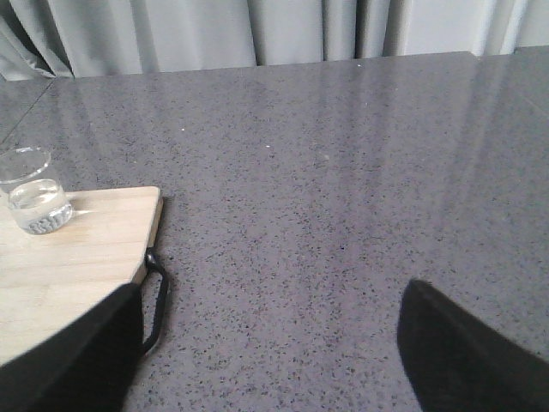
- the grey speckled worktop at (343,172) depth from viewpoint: 45 cm
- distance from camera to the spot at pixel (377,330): 30 cm
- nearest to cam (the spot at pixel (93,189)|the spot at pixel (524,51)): The spot at pixel (93,189)
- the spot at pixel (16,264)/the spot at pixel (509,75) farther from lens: The spot at pixel (509,75)
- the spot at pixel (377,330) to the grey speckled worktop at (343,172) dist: 19 cm
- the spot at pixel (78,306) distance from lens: 30 cm
